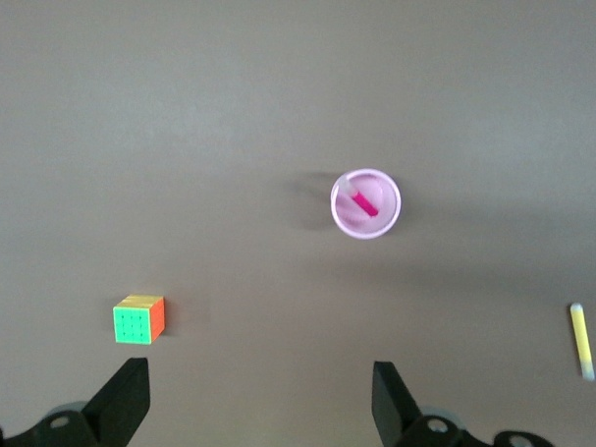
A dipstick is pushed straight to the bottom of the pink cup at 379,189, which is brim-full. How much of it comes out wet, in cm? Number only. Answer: 8.8
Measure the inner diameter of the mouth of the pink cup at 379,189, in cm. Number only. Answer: 8.3
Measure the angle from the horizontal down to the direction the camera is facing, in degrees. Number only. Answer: 81
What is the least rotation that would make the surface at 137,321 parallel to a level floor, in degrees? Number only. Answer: 1
